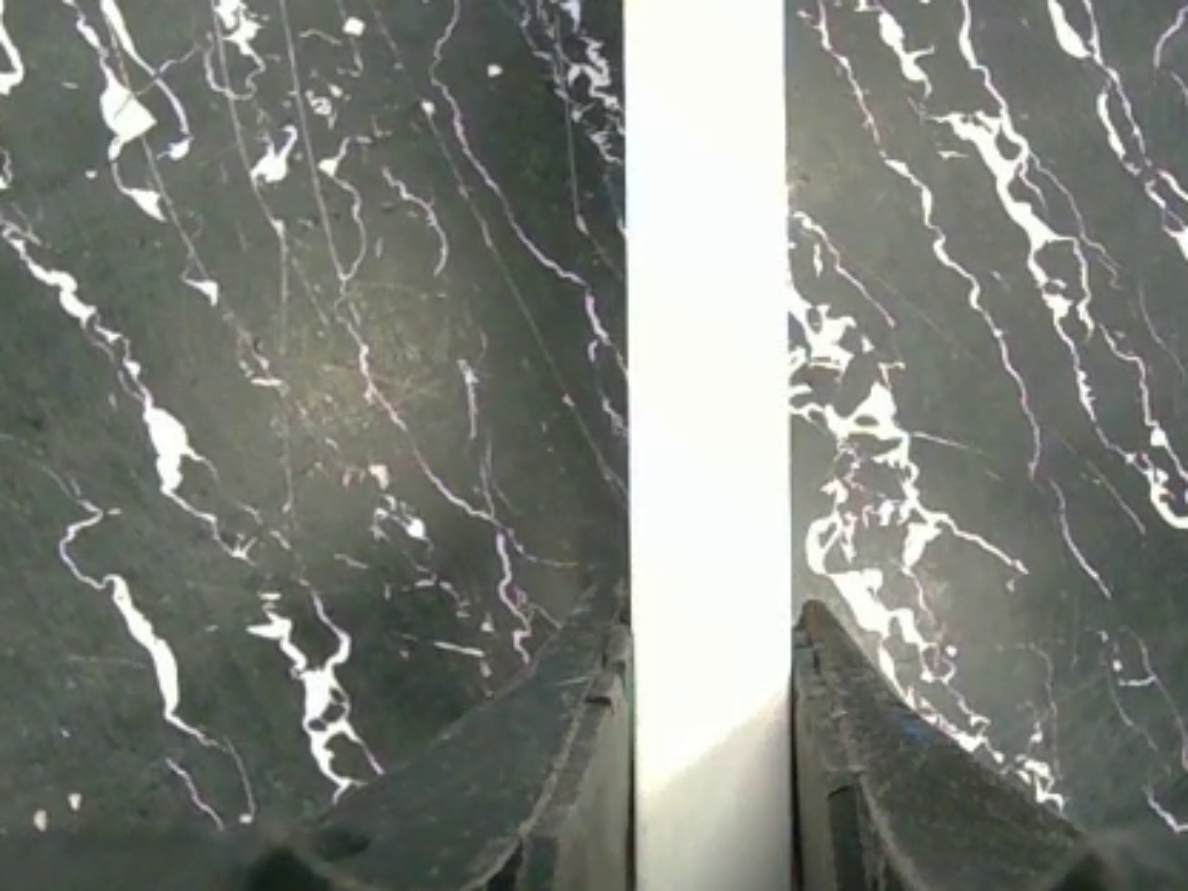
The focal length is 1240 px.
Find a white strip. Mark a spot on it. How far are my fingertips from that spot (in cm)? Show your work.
Where the fingertips would meet: pixel (714, 610), depth ≈ 14.9 cm
White strip: pixel (718, 886), depth ≈ 12.3 cm
Forward = object depth − fingertip depth = 12.3 − 14.9 = -2.6 cm
Right of the fingertips ≈ 0.1 cm
Down from the fingertips ≈ 2.4 cm
Straight-line distance = √(forward² + right² + down²) = √((-2.6)² + 0.1² + 2.4²) = 3.5 cm
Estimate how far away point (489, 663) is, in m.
0.433
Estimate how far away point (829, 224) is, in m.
0.464
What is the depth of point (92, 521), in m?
0.400
